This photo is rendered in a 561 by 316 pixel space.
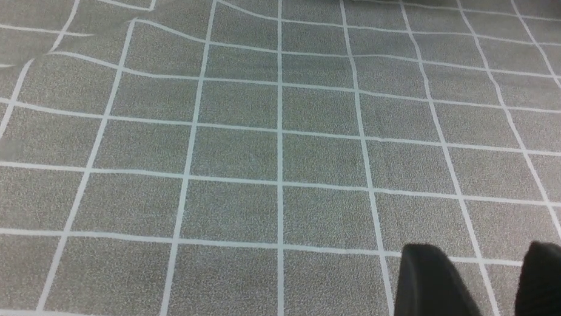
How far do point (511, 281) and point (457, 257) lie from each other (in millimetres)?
25

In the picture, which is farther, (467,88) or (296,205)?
(467,88)

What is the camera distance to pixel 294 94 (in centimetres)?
32.9

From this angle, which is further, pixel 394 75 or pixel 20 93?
pixel 394 75

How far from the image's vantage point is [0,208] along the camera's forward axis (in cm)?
24.2

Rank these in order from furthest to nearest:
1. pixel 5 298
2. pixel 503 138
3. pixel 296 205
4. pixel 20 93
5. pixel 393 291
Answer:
pixel 503 138 → pixel 20 93 → pixel 296 205 → pixel 393 291 → pixel 5 298

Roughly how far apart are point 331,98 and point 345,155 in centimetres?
4.9

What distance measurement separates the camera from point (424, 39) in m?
0.396

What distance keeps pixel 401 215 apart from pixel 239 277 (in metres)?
0.089

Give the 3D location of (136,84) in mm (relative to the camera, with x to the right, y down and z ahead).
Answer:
(-83, -42, 315)

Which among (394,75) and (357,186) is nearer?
(357,186)

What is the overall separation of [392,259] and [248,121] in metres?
0.109

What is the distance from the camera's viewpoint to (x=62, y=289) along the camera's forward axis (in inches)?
8.63

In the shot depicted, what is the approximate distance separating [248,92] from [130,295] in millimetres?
145

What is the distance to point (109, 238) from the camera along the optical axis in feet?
0.785

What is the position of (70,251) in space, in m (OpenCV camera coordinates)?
(-0.089, 0.040, 0.232)

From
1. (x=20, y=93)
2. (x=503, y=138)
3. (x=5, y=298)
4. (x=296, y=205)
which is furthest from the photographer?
(x=503, y=138)

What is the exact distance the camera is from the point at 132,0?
1.301 feet

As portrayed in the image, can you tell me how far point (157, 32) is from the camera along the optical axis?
356mm

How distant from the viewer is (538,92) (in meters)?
0.370

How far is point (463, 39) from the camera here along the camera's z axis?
40.3cm

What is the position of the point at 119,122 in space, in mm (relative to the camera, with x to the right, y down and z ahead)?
(-86, -19, 291)

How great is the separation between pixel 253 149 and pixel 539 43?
0.841ft
